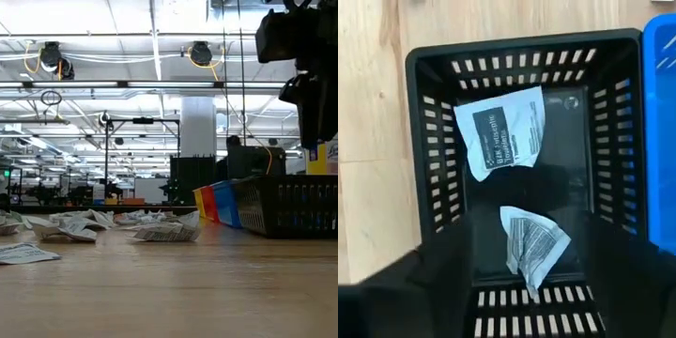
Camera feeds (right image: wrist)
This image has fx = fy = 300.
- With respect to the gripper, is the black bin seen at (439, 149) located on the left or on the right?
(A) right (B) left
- (B) left
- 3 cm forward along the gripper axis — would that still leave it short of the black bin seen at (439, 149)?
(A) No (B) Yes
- (B) Yes
